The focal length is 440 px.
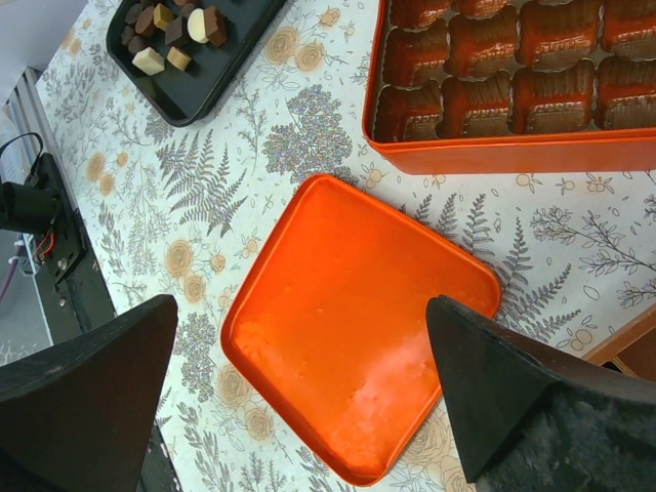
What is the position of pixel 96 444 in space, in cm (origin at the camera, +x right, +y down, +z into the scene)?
(-4.9, 4.2, 9.1)

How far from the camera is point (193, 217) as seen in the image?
17.93 inches

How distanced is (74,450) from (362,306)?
0.271m

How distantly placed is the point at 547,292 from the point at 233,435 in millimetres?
282

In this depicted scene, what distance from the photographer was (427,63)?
0.330 m

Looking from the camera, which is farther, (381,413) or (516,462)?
(381,413)

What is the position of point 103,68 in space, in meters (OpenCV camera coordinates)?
(-0.309, -0.244, 0.590)

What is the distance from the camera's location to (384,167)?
1.167 feet

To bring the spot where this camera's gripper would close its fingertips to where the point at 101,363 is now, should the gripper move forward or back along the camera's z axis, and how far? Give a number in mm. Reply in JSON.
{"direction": "back", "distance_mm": 56}

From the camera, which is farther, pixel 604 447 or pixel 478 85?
pixel 478 85

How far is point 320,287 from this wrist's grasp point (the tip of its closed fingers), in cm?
21.5

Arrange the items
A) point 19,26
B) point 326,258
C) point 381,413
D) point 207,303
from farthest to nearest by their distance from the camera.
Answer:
point 19,26 > point 207,303 > point 326,258 > point 381,413

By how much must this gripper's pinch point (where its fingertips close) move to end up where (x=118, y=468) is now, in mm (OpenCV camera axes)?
(-40, 33, -48)

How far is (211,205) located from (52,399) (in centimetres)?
38.3

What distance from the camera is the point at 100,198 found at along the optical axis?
0.545 meters

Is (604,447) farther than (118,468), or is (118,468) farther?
(118,468)

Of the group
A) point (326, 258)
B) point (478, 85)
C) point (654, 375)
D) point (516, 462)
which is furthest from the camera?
point (326, 258)

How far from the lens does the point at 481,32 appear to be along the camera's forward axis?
31.1 cm

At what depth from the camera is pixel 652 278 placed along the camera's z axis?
0.858ft

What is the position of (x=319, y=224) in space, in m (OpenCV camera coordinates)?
(-0.008, -0.017, 0.373)

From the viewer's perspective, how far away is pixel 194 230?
45.2 cm

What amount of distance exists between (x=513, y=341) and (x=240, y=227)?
0.346m

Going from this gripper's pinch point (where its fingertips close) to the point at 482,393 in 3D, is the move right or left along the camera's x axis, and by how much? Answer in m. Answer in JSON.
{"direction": "right", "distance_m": 0.046}

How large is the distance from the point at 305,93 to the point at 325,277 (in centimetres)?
17.2

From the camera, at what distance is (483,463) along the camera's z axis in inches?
4.15

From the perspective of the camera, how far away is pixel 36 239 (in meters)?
0.597

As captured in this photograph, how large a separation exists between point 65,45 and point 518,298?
72.6 centimetres
